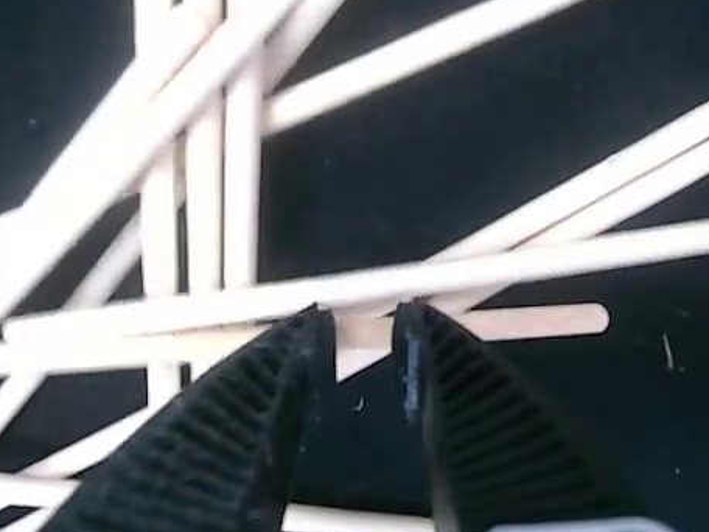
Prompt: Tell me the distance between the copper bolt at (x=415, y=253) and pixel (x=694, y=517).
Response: This photo doesn't show any copper bolt.

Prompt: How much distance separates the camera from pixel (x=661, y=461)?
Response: About 152 mm

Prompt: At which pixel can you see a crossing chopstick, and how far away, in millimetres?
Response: (x=521, y=265), 127 mm

